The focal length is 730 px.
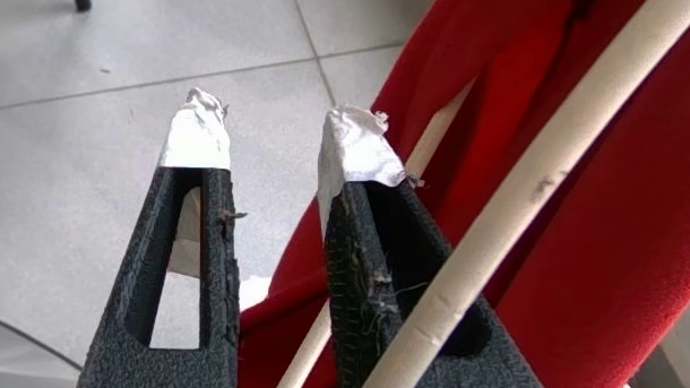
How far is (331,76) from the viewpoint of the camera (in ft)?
4.027

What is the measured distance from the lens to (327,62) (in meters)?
1.243

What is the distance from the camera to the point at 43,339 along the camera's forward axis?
928mm

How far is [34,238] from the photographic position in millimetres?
1006

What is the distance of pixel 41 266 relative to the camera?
98.6 centimetres

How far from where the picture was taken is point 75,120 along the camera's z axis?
1123 millimetres

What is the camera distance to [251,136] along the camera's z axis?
3.745 ft

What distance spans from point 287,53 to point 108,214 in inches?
16.53

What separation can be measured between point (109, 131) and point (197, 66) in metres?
0.194

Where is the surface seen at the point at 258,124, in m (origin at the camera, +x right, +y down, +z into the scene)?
(-0.139, -0.110, 1.154)

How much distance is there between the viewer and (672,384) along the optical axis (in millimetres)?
954

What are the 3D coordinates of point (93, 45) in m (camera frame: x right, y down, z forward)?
(-0.436, -0.258, 1.209)

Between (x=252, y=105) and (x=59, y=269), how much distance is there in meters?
0.403

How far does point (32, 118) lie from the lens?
1.117 m

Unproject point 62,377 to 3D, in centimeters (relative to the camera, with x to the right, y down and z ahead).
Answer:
(-26.1, 17.1, 65.4)

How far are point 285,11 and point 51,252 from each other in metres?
0.596
